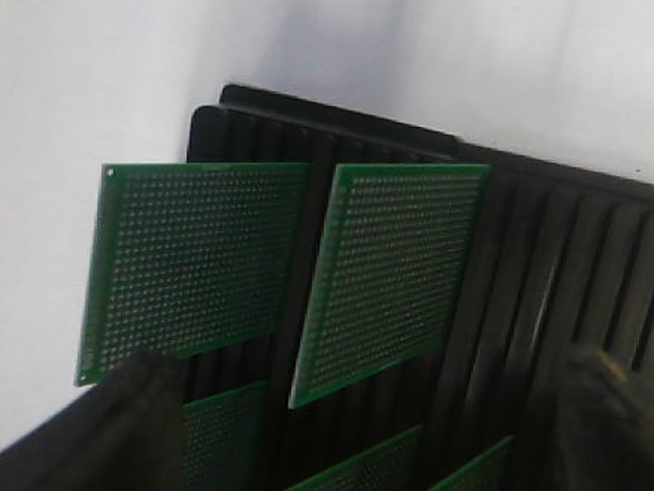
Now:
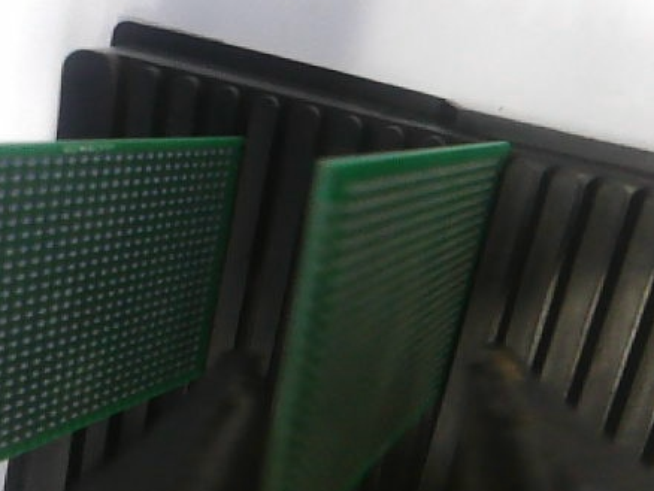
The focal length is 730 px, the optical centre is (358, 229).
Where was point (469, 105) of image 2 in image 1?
[470, 140]
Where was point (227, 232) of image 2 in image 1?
[298, 228]
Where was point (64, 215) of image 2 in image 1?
[200, 208]
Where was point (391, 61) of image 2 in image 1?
[417, 110]
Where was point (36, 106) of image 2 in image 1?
[165, 144]
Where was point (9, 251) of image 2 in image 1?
[169, 228]
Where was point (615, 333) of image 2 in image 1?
[565, 297]
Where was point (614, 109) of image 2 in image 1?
[577, 143]
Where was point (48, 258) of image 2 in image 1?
[189, 235]
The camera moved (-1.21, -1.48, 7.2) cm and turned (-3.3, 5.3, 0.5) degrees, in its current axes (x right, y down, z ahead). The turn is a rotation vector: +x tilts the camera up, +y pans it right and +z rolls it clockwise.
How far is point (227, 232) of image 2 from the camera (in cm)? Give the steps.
Match in image 1: (298, 228)
Lens distortion: small
With the camera's turn undone = (298, 228) rotated by (3.3, -5.3, -0.5) degrees = (229, 186)
Parallax in y = 186 - 232 = -46 px
Pixels from centre = 186 - 229 = -43 px
Depth = (focal length * move down - pixels from centre * move ahead) / parallax = (730 * (-1.48) - (-43) * 7.2) / (-46) = (-1080.4 - (-309.6)) / (-46) = -770.8 / (-46) = 16.8 cm
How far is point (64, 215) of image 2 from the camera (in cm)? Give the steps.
Match in image 1: (200, 208)
Lens distortion: small
With the camera's turn undone = (200, 208) rotated by (3.3, -5.3, -0.5) degrees = (127, 166)
Parallax in x = 127 - 64 = 63 px
Pixels from centre = 127 - 358 = -231 px
Depth = (focal length * move right - pixels from centre * move ahead) / parallax = (730 * (-1.21) - (-231) * 7.2) / 63 = (-883.3 - (-1663.2)) / 63 = 779.9 / 63 = 12.4 cm
